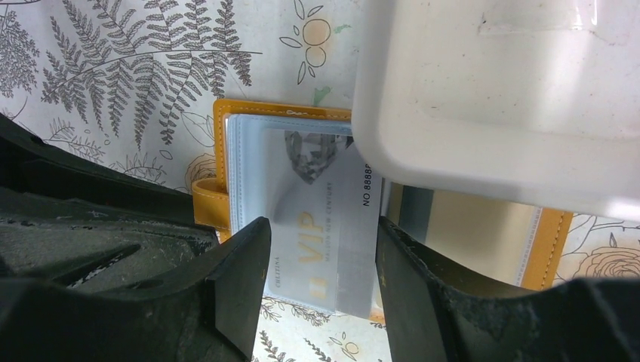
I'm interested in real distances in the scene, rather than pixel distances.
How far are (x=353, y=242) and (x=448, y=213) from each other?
0.042m

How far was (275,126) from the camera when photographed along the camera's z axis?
136 mm

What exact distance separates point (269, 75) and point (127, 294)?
0.388 feet

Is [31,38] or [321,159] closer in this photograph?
[321,159]

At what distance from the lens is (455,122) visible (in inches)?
4.99

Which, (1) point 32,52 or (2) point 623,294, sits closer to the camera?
(2) point 623,294

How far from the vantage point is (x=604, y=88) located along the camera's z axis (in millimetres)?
109

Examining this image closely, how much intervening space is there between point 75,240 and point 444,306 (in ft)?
0.419

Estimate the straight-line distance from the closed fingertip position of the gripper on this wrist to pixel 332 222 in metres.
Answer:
0.009

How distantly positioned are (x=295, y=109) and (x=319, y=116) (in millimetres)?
13

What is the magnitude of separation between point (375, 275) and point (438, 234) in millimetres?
33

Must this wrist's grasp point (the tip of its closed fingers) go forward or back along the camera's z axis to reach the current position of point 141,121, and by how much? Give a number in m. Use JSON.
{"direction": "forward", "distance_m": 0.037}

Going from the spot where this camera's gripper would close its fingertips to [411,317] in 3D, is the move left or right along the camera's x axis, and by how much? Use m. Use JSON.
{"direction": "right", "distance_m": 0.025}

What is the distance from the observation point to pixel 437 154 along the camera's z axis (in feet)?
0.281

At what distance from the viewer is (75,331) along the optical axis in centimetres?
4.0

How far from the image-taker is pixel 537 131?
0.118 meters

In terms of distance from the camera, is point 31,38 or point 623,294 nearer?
point 623,294

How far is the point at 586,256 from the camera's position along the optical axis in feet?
0.422

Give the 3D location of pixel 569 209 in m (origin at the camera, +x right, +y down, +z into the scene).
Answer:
(0.055, 0.005, 0.072)

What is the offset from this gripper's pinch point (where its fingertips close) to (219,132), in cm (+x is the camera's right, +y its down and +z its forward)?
(-5.0, -4.4, 1.1)

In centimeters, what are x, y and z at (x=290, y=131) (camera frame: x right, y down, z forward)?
(-1.4, -2.2, 13.5)

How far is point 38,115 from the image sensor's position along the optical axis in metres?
0.215

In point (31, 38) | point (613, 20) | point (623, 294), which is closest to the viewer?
point (623, 294)

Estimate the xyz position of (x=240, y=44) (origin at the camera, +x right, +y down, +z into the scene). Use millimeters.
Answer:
(-39, -67, 154)

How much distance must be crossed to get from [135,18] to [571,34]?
0.643ft

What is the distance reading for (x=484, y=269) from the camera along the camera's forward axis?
0.143 metres

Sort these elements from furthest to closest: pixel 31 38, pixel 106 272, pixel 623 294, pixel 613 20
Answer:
pixel 31 38, pixel 106 272, pixel 613 20, pixel 623 294
